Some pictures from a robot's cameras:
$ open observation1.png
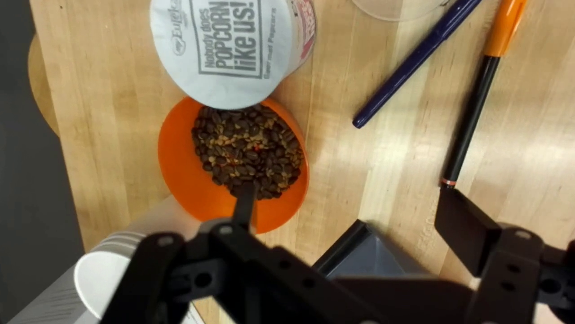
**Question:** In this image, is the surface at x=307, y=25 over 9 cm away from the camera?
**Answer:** Yep.

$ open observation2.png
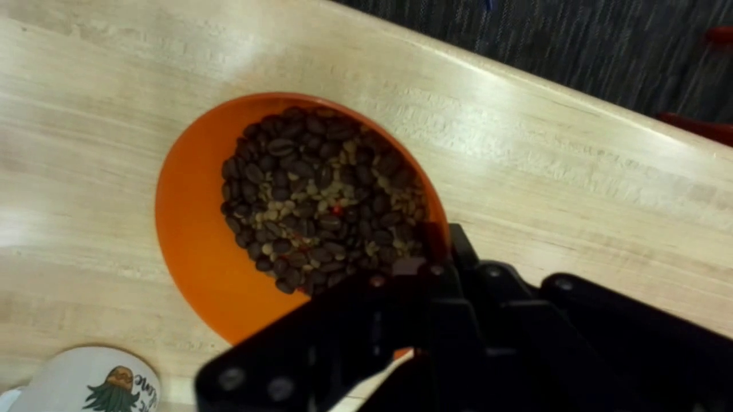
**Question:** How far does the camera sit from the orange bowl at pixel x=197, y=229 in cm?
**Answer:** 19.6 cm.

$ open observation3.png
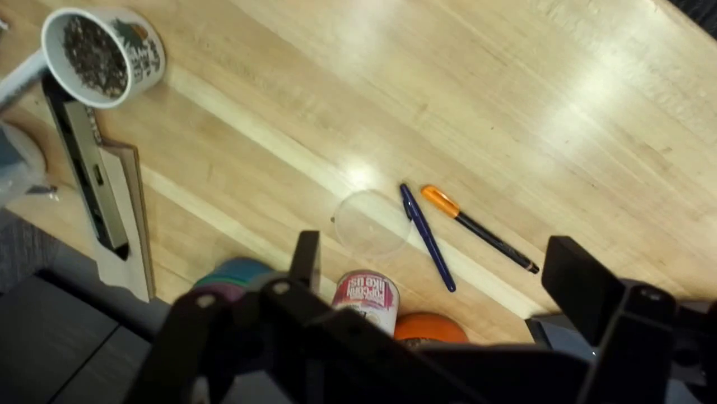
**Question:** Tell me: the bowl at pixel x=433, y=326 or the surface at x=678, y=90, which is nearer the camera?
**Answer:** The surface at x=678, y=90.

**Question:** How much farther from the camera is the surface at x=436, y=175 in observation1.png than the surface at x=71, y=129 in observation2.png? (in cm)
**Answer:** 4.5 cm.

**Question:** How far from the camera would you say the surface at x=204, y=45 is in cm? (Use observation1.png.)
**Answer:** 17.9 cm.

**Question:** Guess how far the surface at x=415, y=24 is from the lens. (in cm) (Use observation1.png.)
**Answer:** 22.4 cm.

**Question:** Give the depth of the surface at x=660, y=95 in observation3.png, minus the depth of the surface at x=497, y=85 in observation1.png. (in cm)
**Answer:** 9.2 cm.

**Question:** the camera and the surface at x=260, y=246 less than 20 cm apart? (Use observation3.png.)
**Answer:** Nope.

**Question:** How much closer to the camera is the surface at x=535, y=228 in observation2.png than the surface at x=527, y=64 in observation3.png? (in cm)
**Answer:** 4.7 cm.

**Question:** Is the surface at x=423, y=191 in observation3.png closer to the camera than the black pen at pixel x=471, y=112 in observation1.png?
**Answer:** Nope.

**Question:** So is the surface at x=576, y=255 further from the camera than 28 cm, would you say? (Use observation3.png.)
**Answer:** Nope.

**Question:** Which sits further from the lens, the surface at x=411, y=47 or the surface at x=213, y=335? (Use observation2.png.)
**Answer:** The surface at x=213, y=335.

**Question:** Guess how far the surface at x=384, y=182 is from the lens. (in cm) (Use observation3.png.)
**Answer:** 40.4 cm.

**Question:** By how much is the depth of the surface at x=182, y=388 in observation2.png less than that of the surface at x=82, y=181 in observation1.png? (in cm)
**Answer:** 6.2 cm.

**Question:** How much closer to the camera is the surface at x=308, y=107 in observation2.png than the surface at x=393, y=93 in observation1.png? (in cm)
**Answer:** 5.5 cm.

